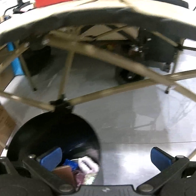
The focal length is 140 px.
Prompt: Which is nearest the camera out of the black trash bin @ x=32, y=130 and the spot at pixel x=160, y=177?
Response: The spot at pixel x=160, y=177

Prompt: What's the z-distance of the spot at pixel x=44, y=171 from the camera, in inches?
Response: 2.6 inches

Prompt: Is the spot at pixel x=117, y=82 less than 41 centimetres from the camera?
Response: No

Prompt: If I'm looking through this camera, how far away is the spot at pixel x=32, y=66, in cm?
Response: 92.9 centimetres

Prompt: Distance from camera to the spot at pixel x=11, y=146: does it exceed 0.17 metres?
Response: Yes

